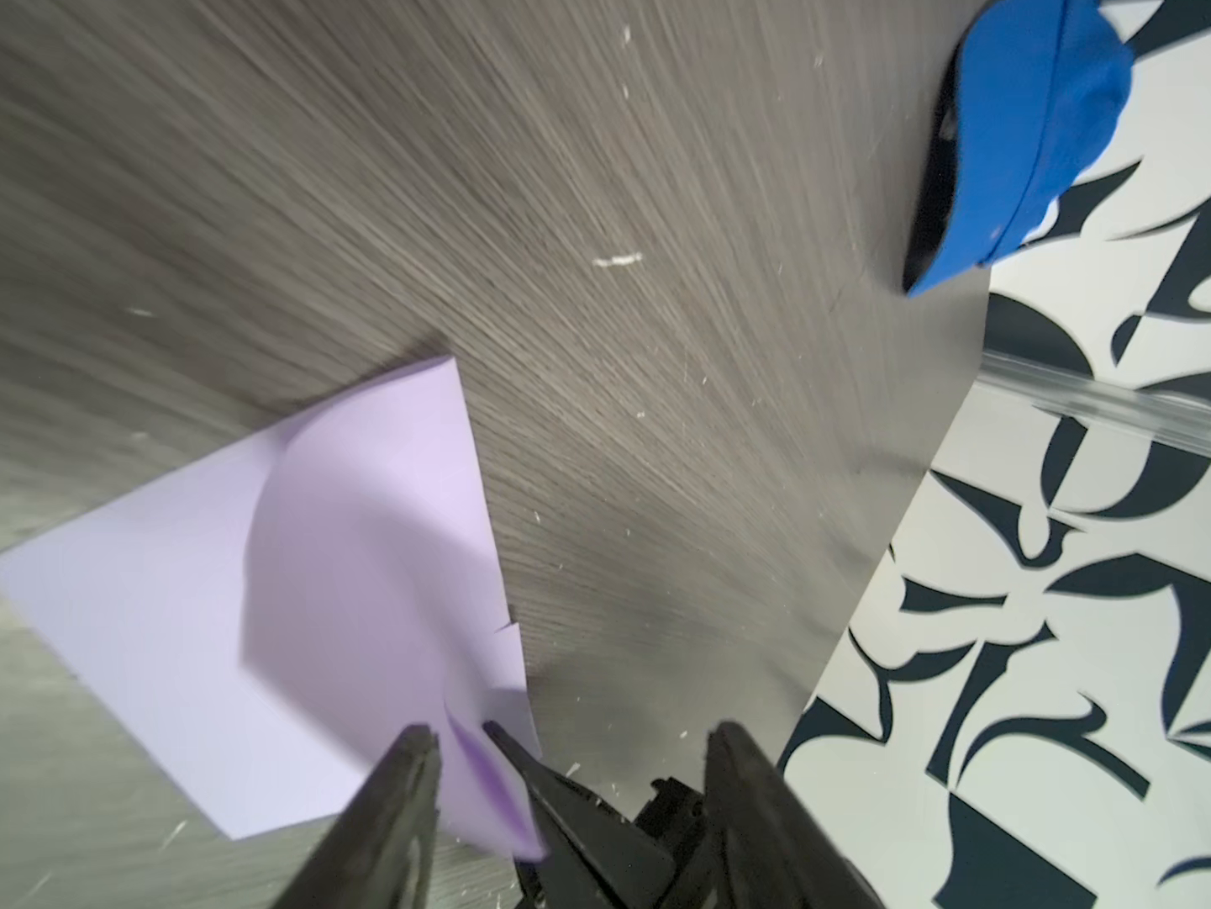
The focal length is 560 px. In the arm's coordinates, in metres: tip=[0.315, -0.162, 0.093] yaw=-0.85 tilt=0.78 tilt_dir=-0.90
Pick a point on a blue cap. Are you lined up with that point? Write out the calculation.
Blue cap: at (1025, 120)
Where the gripper would land if lowered vertically: (338, 534)
Offset right in the picture ~ 0.413 m
Offset up in the picture ~ 0.083 m
Picture right, in the arm's axes = (cos(yaw), sin(yaw)) = (cos(-0.85), sin(-0.85)) = (0.660, -0.751)
Picture up, in the arm's axes = (-sin(yaw), cos(yaw)) = (0.751, 0.660)
Move = offset right * picture right + offset up * picture up = 0.413 * (0.660, -0.751) + 0.083 * (0.751, 0.660) = (0.335, -0.255) m
Target = tip + move = (0.315, -0.162) + (0.335, -0.255) = (0.650, -0.417) m
Length of the move = sqrt(0.335**2 + (-0.255)**2) = 0.421 m
Lined up (within 0.02 m)? 0.421 >= 0.02, so no
